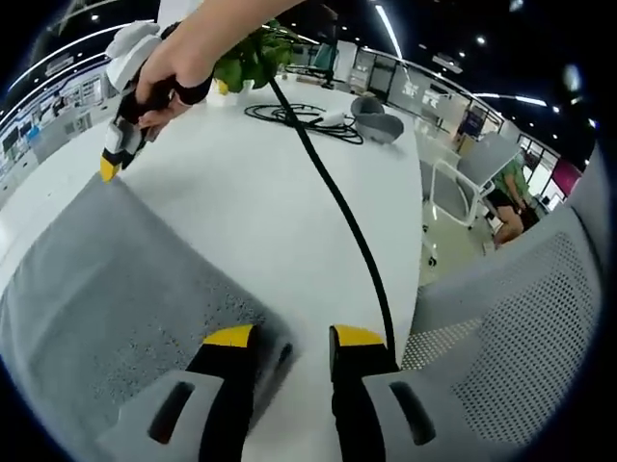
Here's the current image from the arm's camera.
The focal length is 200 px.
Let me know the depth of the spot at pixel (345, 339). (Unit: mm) 92 mm
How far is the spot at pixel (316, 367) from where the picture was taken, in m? 0.114 m
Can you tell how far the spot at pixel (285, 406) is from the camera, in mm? 92 mm
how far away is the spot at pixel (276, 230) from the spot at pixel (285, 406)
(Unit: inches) 5.8 in
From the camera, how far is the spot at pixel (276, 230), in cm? 18.9 cm
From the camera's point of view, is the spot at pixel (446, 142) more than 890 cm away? no
